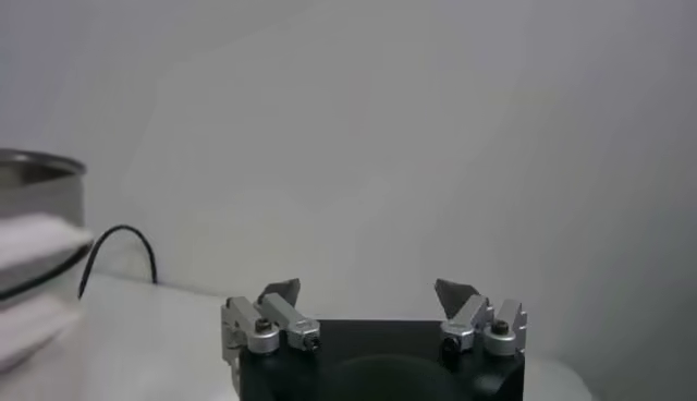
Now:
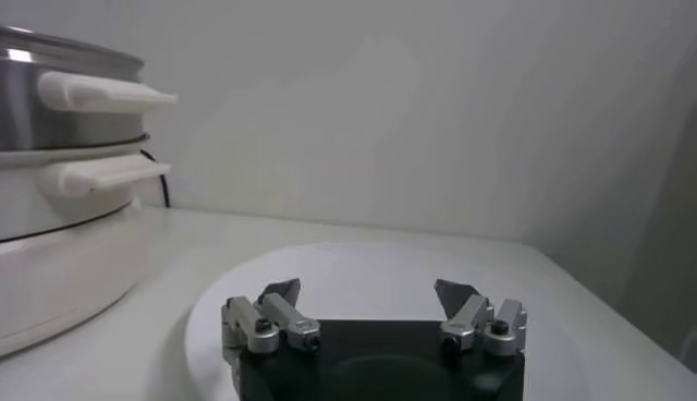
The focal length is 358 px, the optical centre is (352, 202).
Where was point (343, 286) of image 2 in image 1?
out of view
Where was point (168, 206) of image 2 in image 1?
[154, 281]
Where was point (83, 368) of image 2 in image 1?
out of view
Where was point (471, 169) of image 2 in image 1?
[494, 269]
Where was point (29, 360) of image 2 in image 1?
out of view
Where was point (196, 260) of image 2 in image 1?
[148, 383]
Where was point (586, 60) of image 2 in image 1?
[647, 146]
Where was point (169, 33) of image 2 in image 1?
[162, 104]
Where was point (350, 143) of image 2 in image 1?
[350, 230]
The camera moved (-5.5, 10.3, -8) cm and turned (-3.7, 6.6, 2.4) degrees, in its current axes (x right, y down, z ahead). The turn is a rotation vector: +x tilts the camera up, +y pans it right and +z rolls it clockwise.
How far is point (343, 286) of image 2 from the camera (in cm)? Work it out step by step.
Same point in image 1: out of view, so can't triangulate
Depth: about 39.1 cm
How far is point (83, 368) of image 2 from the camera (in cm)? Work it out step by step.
Same point in image 1: out of view, so can't triangulate
Depth: about 25.0 cm
